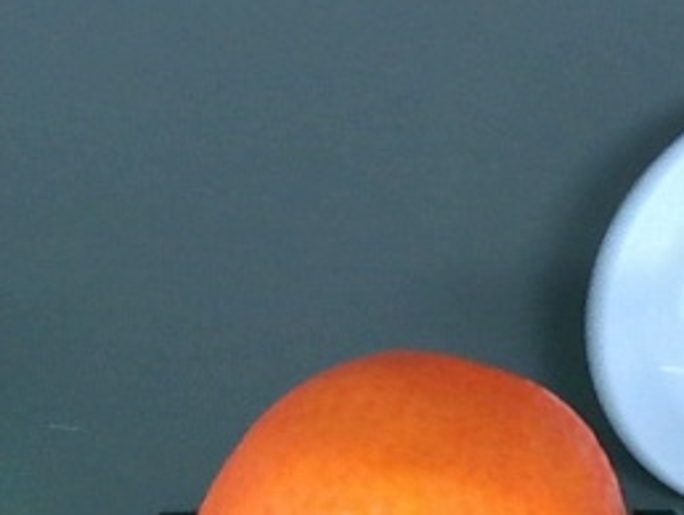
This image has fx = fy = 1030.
The depth of point 587,330 is 19.2 inches.
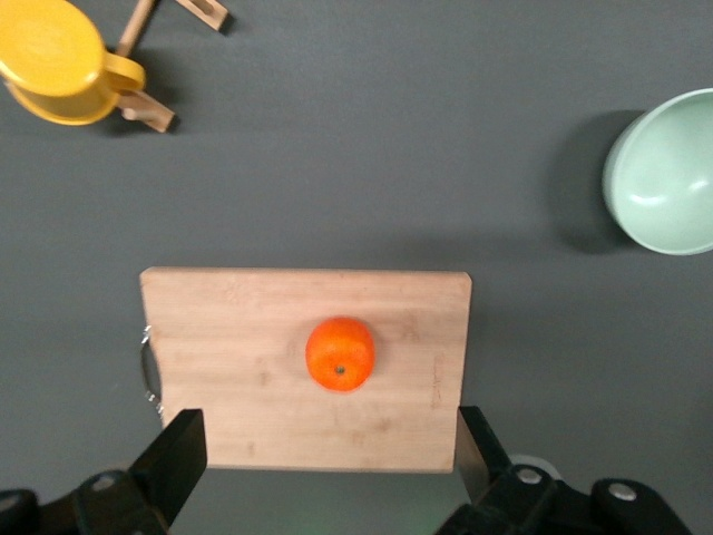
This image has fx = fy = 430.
The depth of point 458,85 is 15.2 inches.
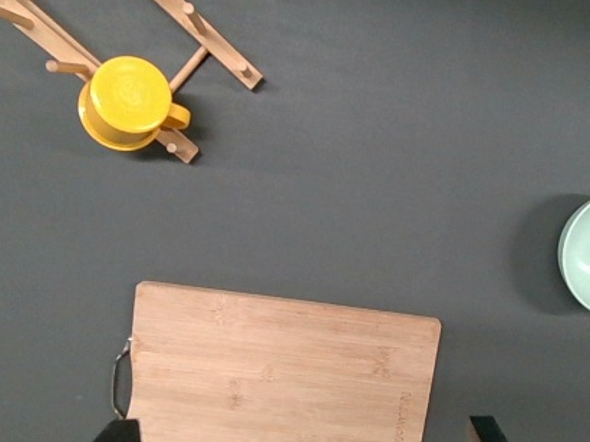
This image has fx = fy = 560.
The depth of point 507,214 is 23.2 inches.
